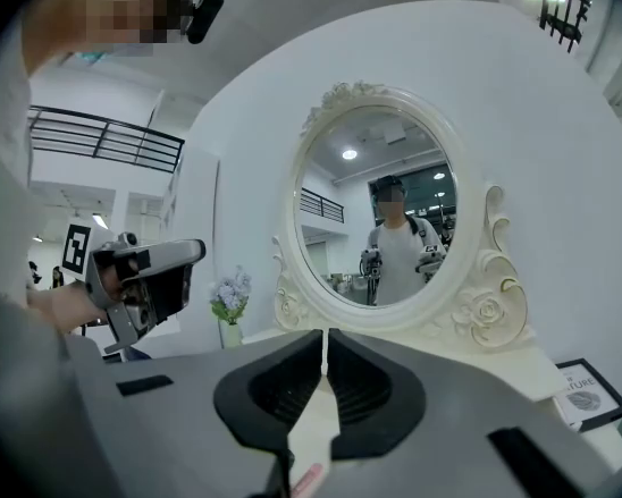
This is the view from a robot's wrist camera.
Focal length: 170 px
Distance of point <209, 287> from the lens?
a. 8.8 inches b. 21.7 inches c. 34.0 inches d. 13.8 inches
-> b
Now find how far point <393, 112> is from point <204, 111>.
a. 47.6 inches b. 111.3 inches c. 72.8 inches
-> b
Tell me how far into the scene point <454, 221> sits, measured from the camera.
a. 10.9 inches b. 5.8 inches
-> a
How far is point <393, 112> beyond point <463, 191> as seen from the camera?
a. 4.5 inches b. 2.2 inches c. 9.4 inches
-> a
Point <292, 236> vs point <204, 111>: is the first one farther from the camera?
a. No b. Yes
-> a
From the camera, how far is point <343, 172>?
a. 19.4 inches b. 10.0 inches
-> a
